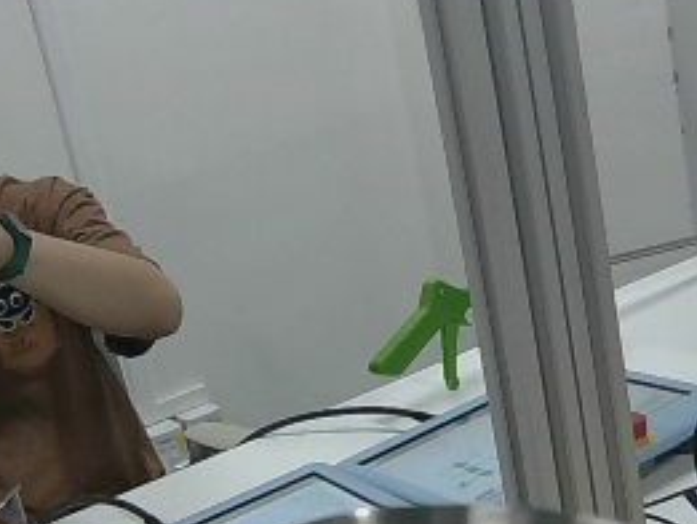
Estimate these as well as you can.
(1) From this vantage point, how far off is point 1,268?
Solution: 1.227 m
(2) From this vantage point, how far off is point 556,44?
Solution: 0.537 m
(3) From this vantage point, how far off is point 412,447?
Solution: 1.109 m
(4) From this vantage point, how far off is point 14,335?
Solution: 1.412 m
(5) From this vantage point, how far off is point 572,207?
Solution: 0.550 m
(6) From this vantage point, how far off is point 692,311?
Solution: 1.439 m
